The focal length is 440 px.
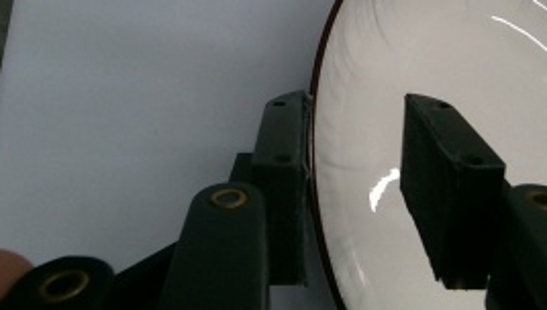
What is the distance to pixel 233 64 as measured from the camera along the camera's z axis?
0.433 ft

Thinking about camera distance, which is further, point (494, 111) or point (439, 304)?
point (494, 111)

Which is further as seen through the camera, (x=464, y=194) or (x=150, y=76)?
(x=150, y=76)

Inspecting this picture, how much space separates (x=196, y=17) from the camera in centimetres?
13.1

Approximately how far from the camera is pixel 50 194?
0.110 metres

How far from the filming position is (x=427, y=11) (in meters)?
0.150

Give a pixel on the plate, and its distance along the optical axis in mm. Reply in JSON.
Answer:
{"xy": [543, 84], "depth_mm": 169}

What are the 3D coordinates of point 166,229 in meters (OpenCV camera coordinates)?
(-0.027, 0.019, 0.117)

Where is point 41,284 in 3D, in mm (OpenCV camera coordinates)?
(-29, 16, 60)

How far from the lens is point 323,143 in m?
0.120

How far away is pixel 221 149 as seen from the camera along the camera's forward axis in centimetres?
12.6

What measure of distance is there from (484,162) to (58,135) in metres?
0.098

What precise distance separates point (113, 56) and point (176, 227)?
4.9 cm

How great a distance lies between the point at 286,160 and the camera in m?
0.075

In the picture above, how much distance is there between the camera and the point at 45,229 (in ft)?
0.357

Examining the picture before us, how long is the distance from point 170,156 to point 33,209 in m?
0.033

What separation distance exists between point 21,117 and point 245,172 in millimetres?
65
